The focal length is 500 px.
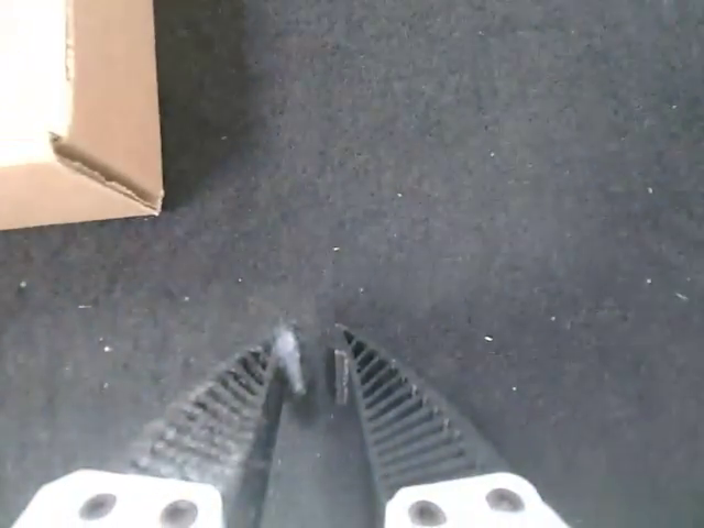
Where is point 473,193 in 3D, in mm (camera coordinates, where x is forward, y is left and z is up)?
(141, -36, 19)

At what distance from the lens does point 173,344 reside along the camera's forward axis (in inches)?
5.48

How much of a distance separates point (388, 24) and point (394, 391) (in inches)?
4.18

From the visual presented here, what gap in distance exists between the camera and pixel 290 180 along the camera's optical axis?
0.143 meters

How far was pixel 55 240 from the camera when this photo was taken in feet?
0.472

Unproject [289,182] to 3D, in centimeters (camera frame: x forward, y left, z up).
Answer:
(14.3, 1.6, 2.2)

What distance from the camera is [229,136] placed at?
0.146 meters

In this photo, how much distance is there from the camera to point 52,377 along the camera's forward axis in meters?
0.140

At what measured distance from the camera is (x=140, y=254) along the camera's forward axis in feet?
0.467

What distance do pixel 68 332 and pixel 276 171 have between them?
0.243 feet

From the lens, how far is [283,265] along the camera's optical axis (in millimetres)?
140

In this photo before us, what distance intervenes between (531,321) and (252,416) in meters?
0.081

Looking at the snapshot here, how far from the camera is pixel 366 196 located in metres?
0.142

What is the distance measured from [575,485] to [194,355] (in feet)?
0.354

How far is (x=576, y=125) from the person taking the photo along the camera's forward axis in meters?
0.141

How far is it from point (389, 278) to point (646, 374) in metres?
0.073

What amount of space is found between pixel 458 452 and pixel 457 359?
0.163 ft

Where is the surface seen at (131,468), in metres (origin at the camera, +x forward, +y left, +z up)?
(0.081, 0.035, -0.034)
